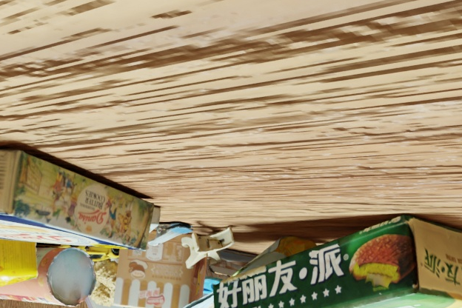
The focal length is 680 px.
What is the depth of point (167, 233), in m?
0.710
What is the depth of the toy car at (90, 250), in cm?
92.5
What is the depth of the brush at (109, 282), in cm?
93.9
